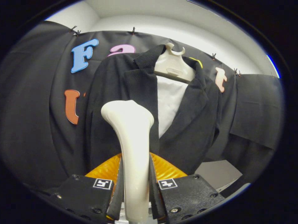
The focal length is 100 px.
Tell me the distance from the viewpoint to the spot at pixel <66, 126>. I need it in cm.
It's 60.5 cm away.
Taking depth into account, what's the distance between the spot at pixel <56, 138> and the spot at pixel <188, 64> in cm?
I'd say 109.6 cm.
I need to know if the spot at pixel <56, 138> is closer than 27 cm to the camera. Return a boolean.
false
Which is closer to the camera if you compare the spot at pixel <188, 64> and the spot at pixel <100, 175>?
Should be the spot at pixel <100, 175>.
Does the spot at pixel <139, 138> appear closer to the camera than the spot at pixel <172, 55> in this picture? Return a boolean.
true
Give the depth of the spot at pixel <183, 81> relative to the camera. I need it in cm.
Its depth is about 24.7 cm.
